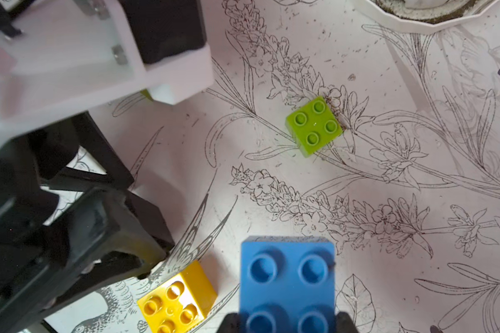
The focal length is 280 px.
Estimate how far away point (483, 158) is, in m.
0.231
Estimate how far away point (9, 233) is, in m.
0.092
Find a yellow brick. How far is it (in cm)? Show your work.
Location: (177, 304)
Endpoints: (164, 282), (194, 325)
Apparent size = √((194 - 164)² + (325 - 282)²) = 52 px
Actual size ≈ 3.1 cm
Distance from the camera = focal length × actual size / apparent size = 280 × 3.1 / 52 = 16.7 cm
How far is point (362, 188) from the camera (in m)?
0.225
